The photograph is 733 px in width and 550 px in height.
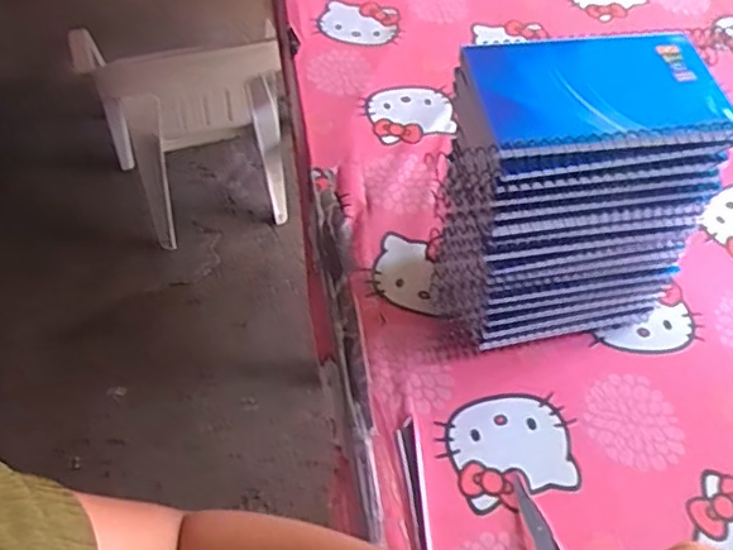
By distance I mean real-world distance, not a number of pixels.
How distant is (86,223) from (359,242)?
4.319ft

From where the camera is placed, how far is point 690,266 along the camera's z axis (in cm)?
54.2

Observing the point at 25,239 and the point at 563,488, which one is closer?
the point at 563,488

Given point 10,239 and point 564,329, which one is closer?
point 564,329

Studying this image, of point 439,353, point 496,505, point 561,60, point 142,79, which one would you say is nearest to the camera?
point 561,60

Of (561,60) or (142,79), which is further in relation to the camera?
(142,79)

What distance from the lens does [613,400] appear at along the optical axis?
1.548 ft

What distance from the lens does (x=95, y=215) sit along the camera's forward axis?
5.676ft

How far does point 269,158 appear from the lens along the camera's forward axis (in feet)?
5.256

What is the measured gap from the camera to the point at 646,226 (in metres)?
0.418

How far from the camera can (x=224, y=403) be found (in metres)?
1.437

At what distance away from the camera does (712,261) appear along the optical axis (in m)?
0.550

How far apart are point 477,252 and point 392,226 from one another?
0.155 metres

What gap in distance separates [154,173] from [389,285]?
1.108m

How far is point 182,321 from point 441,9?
1002mm

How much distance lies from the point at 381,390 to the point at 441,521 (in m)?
0.092

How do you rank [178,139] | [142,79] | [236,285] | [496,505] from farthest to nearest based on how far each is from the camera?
1. [236,285]
2. [178,139]
3. [142,79]
4. [496,505]

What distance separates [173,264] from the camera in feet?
5.297

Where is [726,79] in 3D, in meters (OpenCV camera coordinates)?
(0.338, -0.184, 0.671)

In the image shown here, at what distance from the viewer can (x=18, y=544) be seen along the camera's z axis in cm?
25.8

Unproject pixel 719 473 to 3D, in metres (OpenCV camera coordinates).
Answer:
(0.221, 0.124, 0.445)

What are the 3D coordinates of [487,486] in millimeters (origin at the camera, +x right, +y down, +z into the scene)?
(74, 129, 434)

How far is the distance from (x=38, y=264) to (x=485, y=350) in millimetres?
1446
